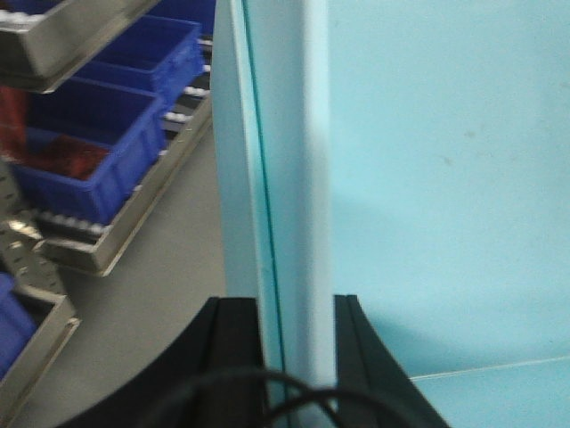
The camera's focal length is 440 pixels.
Which of point (36,272) or the pale-looking blue bin at (427,179) is the shorter distance from the camera?
The pale-looking blue bin at (427,179)
depth of point (305,255)
Report lengths in cm.
Approx. 8.8 cm
What is the depth value of point (382,410) (cm)?
Approx. 7.1 cm
Could you estimate how far point (519,61) is from the camera (cm)?
Approx. 21.1 cm
